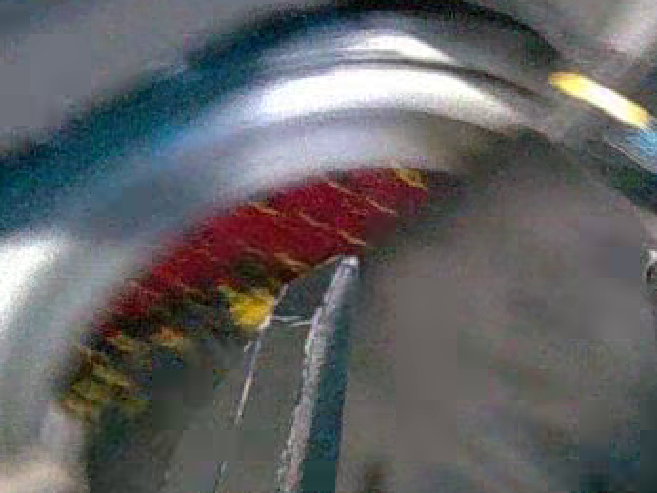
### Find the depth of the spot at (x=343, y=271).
Its depth is about 102mm.

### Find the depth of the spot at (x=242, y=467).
Its depth is about 74mm.

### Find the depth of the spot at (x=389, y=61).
Its depth is about 451mm.

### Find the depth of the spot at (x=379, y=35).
Its depth is about 447mm.

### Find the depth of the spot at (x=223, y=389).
Its depth is about 83mm.

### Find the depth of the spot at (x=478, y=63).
Its depth is about 442mm.

